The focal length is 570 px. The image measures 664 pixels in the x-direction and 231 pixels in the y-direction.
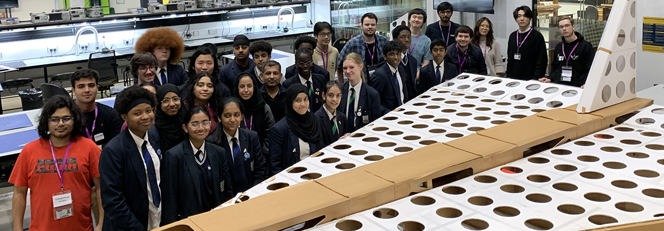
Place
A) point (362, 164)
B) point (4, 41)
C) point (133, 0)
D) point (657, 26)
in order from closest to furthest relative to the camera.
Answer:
point (362, 164) → point (657, 26) → point (4, 41) → point (133, 0)

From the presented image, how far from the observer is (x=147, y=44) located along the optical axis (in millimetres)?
4805

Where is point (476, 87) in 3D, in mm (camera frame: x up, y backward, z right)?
(189, -3844, 978)

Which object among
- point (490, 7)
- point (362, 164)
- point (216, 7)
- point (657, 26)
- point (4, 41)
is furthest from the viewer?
point (216, 7)

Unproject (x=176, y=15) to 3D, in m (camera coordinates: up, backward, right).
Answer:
(1.91, -10.88, -2.97)

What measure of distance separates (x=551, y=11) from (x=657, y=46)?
5.53ft

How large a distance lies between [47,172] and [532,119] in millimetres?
2574

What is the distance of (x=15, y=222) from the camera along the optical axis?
3.11m

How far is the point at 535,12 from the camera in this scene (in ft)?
23.2

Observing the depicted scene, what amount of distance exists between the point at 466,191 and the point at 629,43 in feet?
5.06

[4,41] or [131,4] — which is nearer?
[4,41]

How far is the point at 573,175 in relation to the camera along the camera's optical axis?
2252 millimetres

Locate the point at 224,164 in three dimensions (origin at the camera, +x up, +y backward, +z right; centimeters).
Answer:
(-27, -315, -59)

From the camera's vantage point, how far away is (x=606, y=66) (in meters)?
2.93

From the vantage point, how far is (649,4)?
5348 mm

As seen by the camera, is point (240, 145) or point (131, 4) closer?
point (240, 145)

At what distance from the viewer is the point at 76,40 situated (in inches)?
367

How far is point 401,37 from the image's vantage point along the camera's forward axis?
5250 millimetres

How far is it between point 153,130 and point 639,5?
465 cm

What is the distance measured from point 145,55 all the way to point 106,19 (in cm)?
637

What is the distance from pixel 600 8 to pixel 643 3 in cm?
88

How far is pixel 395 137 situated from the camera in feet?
9.57

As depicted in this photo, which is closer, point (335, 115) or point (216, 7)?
point (335, 115)
